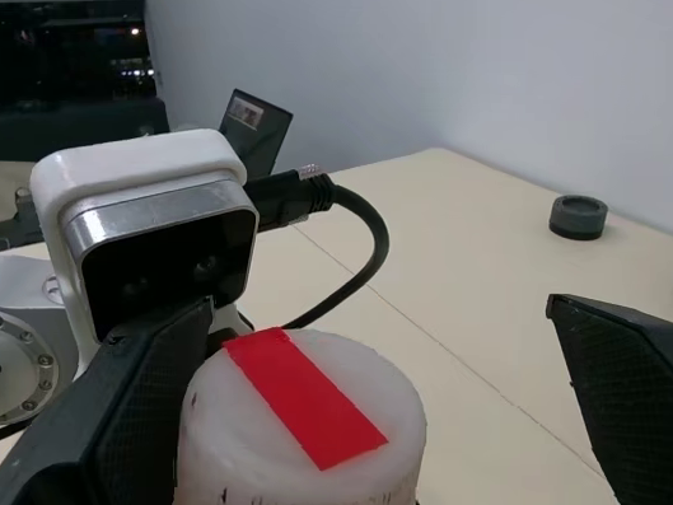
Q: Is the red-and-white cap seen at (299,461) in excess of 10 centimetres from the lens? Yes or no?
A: No.
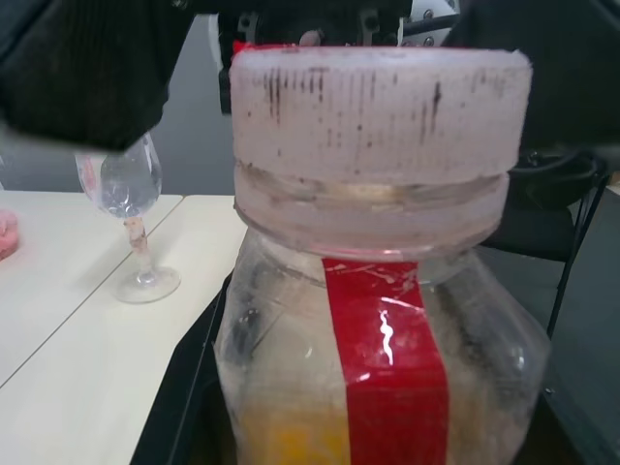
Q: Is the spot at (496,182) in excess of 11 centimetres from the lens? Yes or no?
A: No.
